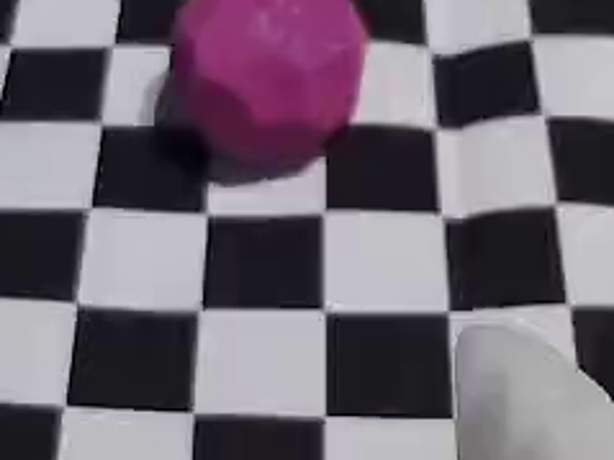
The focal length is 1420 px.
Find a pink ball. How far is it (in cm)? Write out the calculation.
Position in the image: (268, 34)
Edge pixels: (175, 44), (357, 78)
Apparent size = √((357 - 175)² + (78 - 44)²) = 185 px
True size ≈ 3.0 cm
Depth = focal length × true size / apparent size = 1420 × 3.0 / 185 = 23.0 cm
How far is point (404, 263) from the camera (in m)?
0.232
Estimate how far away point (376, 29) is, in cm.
26.9
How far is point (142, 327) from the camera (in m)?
0.222
